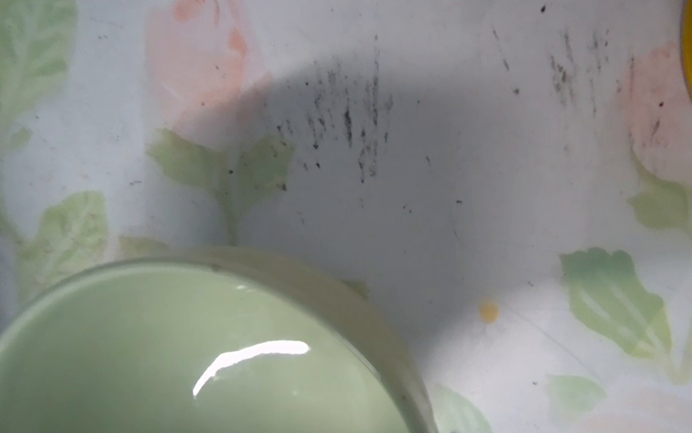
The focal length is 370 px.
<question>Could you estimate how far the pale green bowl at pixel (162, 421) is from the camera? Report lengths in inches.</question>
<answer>Depth: 5.0 in.</answer>
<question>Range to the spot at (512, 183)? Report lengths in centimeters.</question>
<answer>Depth: 12.6 cm.</answer>
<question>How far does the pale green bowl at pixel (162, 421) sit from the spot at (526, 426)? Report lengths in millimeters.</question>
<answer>Roughly 129 mm.</answer>
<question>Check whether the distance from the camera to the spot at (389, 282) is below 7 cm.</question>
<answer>no</answer>
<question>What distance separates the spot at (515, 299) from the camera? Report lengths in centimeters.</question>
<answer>Depth: 12.8 cm.</answer>
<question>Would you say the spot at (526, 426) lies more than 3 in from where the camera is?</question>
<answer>yes</answer>
